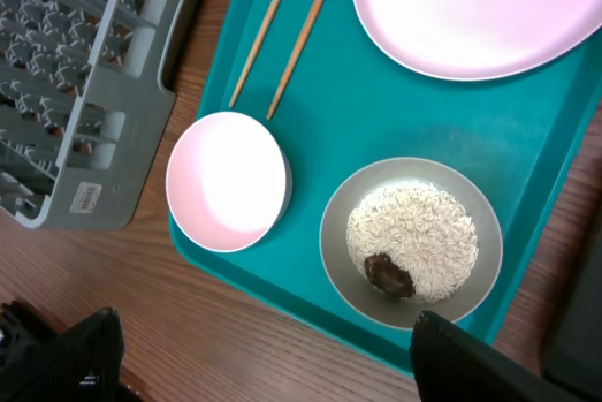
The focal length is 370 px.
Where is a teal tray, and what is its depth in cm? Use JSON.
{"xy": [364, 113], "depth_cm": 31.5}
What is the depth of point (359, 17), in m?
0.30
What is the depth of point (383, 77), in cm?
30.8
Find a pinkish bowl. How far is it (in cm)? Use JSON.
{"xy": [228, 173], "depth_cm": 35.9}
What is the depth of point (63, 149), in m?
0.32
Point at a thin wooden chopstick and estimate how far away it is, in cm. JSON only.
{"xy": [315, 14], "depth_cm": 33.1}
